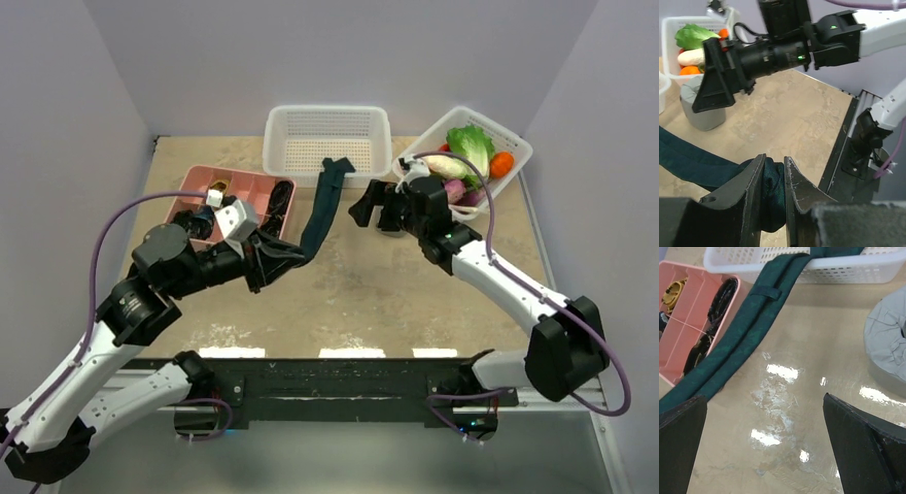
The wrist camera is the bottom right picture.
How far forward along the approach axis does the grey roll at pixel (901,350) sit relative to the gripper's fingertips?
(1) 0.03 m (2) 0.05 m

2

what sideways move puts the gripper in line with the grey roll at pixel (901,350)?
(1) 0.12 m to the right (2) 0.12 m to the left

1

